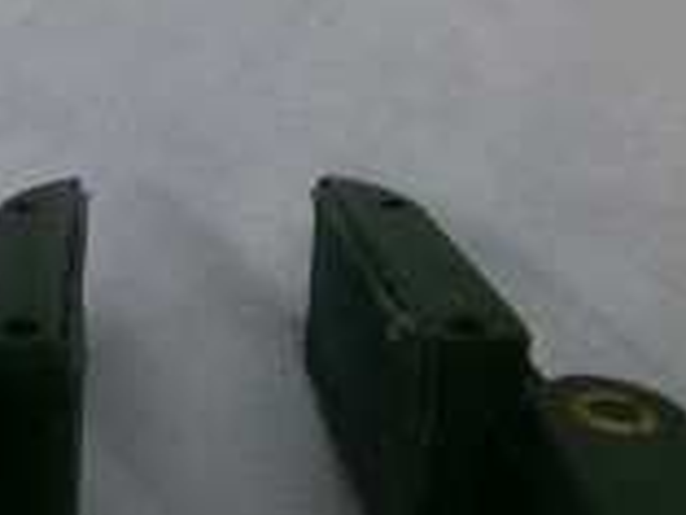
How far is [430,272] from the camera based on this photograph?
85 mm

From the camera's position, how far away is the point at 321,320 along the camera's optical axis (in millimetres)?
100

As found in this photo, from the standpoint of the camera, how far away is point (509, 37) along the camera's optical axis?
13.1cm

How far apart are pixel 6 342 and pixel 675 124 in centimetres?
8.3

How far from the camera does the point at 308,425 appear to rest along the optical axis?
10.3 centimetres

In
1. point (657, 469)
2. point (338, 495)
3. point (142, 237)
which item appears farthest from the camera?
point (142, 237)

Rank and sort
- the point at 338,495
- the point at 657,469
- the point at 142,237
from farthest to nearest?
1. the point at 142,237
2. the point at 338,495
3. the point at 657,469

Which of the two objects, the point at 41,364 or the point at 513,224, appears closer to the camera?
the point at 41,364

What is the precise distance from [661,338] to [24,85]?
0.306ft

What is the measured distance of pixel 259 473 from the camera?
101mm

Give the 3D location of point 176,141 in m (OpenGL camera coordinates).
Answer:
(-0.023, 0.016, -0.129)

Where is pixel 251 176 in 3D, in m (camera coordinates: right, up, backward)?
(-0.012, 0.010, -0.123)

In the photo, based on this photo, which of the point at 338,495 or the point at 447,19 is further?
the point at 447,19

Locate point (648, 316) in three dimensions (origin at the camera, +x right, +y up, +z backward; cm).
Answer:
(3.1, -0.6, -11.0)

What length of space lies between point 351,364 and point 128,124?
0.06 meters

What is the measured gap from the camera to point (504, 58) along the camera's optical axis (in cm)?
12.9

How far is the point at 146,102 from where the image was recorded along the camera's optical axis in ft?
0.44

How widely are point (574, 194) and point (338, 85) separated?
0.111ft

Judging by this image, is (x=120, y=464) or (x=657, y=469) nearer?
(x=657, y=469)

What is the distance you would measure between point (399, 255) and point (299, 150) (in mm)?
42

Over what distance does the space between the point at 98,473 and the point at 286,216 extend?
3.9 cm

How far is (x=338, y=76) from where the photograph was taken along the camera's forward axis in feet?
0.43

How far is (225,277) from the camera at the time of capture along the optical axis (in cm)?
11.5
